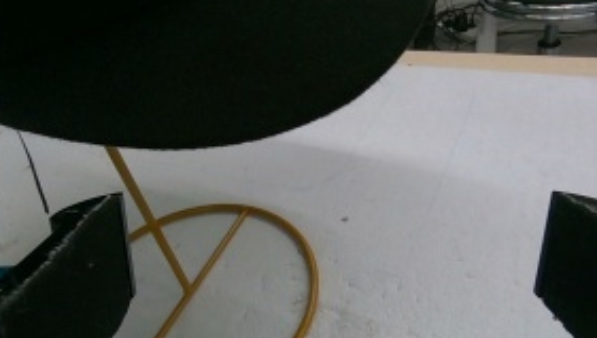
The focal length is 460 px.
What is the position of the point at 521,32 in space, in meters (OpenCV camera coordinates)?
(0.866, -0.527, 1.838)

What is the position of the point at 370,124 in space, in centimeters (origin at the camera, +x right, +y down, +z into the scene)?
(6.0, -3.7, 38.7)

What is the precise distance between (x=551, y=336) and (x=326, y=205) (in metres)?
0.152

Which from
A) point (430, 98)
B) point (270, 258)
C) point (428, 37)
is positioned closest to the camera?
point (270, 258)

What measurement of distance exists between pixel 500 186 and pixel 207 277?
196 millimetres

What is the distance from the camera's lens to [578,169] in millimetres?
303

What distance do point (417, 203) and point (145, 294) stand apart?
182 mm

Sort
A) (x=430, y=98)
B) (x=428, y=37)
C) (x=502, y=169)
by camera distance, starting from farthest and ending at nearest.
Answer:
1. (x=428, y=37)
2. (x=430, y=98)
3. (x=502, y=169)

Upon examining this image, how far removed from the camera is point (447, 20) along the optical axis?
1980 millimetres

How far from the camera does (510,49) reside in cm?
174.0

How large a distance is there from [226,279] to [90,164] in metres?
0.213

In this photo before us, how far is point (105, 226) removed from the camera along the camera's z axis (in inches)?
3.20

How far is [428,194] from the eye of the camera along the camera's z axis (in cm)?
30.8

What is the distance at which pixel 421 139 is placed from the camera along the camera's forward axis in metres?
0.358

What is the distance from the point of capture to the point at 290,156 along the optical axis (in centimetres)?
37.0

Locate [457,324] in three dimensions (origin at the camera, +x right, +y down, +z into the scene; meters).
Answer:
(0.079, 0.078, 0.229)

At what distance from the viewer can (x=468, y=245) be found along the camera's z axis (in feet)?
0.879

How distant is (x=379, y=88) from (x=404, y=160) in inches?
4.52

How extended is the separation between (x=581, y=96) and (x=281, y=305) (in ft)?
0.939

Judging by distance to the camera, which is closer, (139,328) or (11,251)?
(139,328)

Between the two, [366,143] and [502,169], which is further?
[366,143]

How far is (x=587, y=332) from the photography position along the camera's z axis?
3.19 inches

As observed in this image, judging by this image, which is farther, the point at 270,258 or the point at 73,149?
the point at 73,149
